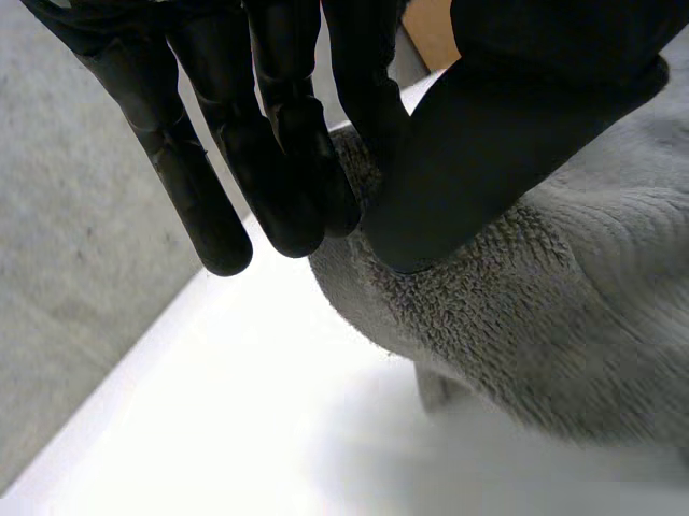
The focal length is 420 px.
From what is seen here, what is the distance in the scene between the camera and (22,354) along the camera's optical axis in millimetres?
574

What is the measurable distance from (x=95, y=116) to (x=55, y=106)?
53 millimetres

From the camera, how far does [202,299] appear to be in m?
0.613

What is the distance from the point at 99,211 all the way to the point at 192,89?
28.9 centimetres

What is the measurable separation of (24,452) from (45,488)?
13.0cm

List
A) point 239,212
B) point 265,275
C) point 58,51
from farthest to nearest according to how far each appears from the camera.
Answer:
point 239,212 → point 58,51 → point 265,275

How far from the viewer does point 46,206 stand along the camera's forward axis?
61.5 cm

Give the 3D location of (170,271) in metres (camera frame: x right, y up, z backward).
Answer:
(-0.301, -0.017, -0.725)

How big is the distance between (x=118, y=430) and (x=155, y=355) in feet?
0.408

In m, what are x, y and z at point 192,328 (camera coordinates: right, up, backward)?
(-0.199, -0.087, -0.547)

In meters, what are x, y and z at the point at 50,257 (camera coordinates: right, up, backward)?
(-0.430, 0.006, -0.610)

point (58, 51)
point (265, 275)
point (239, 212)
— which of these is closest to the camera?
point (265, 275)

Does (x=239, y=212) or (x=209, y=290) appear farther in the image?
(x=239, y=212)

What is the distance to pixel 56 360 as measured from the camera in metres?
0.599

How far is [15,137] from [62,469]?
0.459 meters

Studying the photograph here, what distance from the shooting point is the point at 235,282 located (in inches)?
22.70

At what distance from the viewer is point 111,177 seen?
68.0 centimetres

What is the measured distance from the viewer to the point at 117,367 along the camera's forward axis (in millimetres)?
642

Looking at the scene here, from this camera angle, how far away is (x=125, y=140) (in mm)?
701

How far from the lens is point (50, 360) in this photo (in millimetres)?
595

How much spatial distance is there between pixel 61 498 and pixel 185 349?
18.4 centimetres

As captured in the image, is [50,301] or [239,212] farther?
[239,212]
